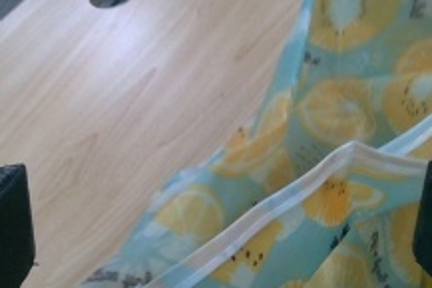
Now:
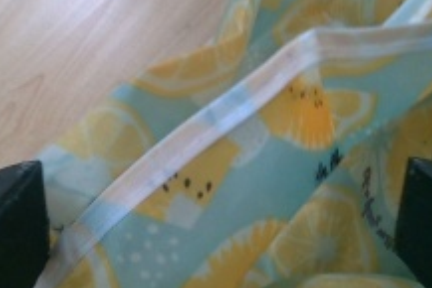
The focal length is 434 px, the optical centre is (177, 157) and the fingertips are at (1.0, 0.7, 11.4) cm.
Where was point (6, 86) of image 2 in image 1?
[65, 143]
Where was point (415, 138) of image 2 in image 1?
[413, 213]
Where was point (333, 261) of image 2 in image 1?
out of view
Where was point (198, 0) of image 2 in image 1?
[230, 73]
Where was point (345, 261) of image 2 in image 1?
out of view
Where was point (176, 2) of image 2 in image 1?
[211, 74]
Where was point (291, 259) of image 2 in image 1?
out of view
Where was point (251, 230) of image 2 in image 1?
out of view
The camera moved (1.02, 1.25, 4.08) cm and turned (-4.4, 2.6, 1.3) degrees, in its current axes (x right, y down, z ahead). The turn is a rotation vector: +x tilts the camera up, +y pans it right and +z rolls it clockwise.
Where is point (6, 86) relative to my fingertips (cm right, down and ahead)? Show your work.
In image 1: (65, 143)
Lens distortion: small
With the camera's turn undone = (65, 143) rotated by (4.4, -2.6, -1.3) degrees = (42, 112)
Parallax in x = 42 - 6 = 36 px
Pixels from centre = 42 - 177 = -135 px
Depth = (focal length · move right - pixels from centre · move ahead) / parallax = (434 · 1.02 - (-135) · 4.08) / 36 = (442.68 - (-550.8)) / 36 = 993.48 / 36 = 27.6 cm
Right of the camera = (x - centre x) · depth / focal length = (6 - 177) · 27.6 / 434 = -10.9 cm
Down from the camera = (y - centre y) · depth / focal length = (86 - 157) · 27.6 / 434 = -4.5 cm
From the fingertips = (right, down, depth) - fingertips = (-10.9, -4.5, 27.6) - (1.0, 0.7, 11.4) = (-11.9, -5.2, 16.2) cm
Would closing now pinch that exact spot? no
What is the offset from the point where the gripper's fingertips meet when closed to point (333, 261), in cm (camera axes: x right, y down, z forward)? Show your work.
In image 1: out of view, so can't triangulate
Estimated depth ≈ 17.3 cm
Right of the camera = (x - centre x) · depth / focal length = (333 - 177) · 17.3 / 434 = 6.2 cm
Down from the camera = (y - centre y) · depth / focal length = (261 - 157) · 17.3 / 434 = 4.1 cm
From the fingertips = (right, down, depth) - fingertips = (6.2, 4.1, 17.3) - (1.0, 0.7, 11.4) = (5.2, 3.4, 5.9) cm
Would closing now pinch that exact spot? no
